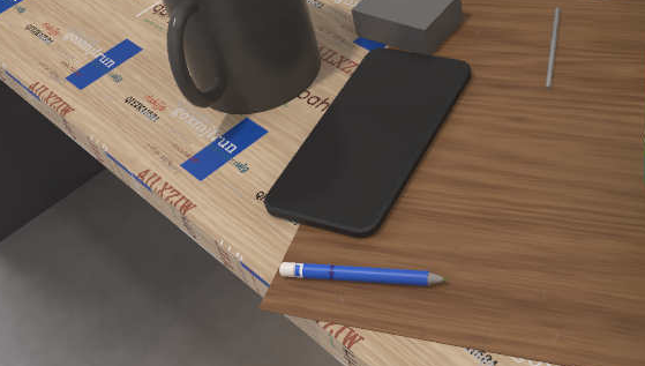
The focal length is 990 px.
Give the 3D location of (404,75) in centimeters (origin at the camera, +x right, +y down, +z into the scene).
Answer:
(5.3, -7.0, 64.3)

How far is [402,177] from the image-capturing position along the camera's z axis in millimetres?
578

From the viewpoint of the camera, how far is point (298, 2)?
2.087 feet

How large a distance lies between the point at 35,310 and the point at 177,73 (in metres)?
1.15

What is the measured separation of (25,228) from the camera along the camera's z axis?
1.80 metres

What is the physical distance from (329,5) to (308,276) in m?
0.26

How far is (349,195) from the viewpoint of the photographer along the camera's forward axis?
576 millimetres

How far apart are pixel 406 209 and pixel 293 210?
66 mm

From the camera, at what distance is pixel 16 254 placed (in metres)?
1.75

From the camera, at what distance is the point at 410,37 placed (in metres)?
0.66

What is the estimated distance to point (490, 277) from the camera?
1.715ft

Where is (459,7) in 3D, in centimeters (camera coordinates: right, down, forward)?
(9.4, -12.0, 67.6)

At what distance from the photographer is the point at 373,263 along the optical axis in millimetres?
546
